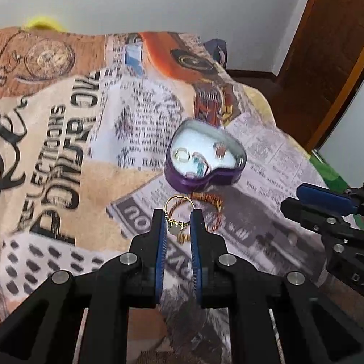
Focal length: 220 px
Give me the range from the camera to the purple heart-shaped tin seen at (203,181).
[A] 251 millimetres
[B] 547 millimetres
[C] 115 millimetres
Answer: A
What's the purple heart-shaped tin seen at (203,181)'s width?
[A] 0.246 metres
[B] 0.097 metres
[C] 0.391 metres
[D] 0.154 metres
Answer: B
